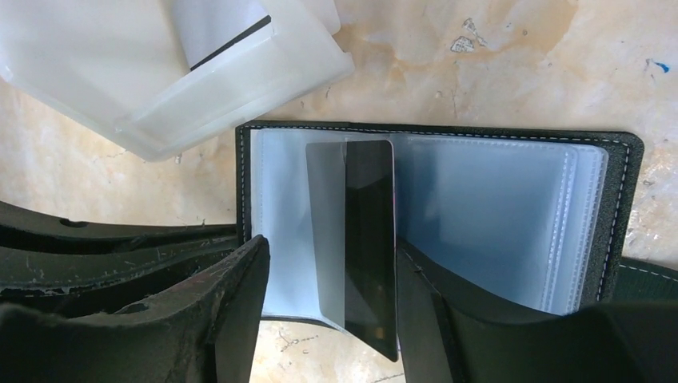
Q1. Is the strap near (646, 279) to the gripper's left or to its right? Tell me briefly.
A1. Right, as far as I can tell.

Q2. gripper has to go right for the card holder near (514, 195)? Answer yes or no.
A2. yes

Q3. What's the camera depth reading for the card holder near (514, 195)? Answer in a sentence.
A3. Its depth is about 0.122 metres.

